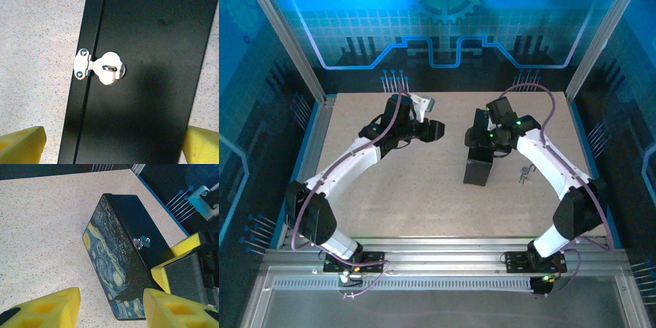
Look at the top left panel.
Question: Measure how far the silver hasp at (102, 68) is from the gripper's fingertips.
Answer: Around 46 millimetres to the silver hasp at (102, 68).

